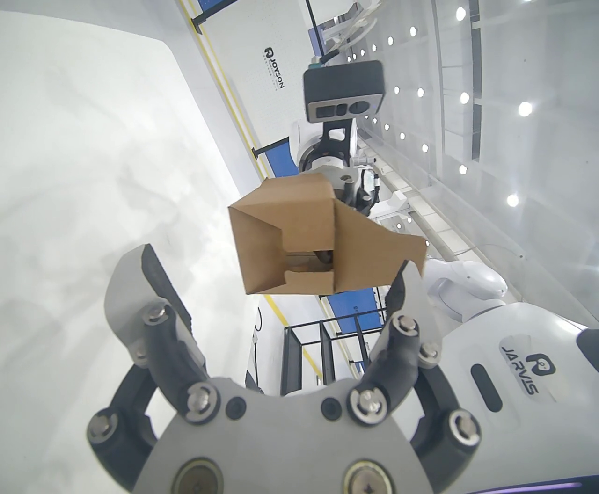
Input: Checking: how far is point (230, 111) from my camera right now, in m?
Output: 2.54 metres.
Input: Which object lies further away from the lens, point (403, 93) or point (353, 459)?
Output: Point (403, 93).
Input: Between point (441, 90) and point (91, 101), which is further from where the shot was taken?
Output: Point (441, 90).
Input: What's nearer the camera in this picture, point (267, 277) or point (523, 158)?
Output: Point (267, 277).
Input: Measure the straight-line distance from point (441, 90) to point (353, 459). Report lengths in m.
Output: 6.11 metres.
